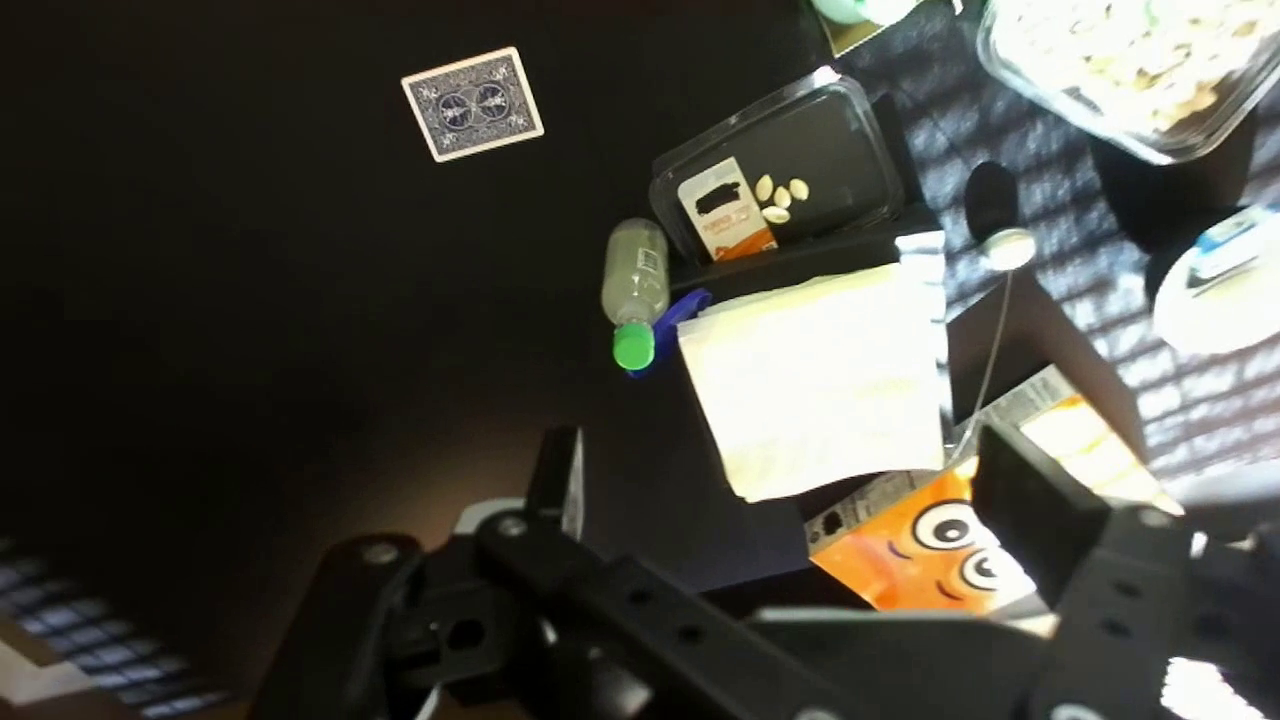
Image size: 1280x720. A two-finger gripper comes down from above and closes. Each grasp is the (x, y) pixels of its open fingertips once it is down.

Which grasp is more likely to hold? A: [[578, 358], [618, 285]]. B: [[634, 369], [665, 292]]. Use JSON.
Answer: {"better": "B", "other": "slips"}

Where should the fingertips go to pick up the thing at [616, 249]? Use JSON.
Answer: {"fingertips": [[590, 298], [672, 358]]}

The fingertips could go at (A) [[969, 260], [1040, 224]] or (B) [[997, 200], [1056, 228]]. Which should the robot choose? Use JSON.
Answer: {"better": "A", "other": "slips"}

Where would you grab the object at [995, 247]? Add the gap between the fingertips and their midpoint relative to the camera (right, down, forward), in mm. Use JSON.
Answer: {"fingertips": [[973, 266], [1037, 219]], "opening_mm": 56, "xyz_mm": [286, -97, 583]}

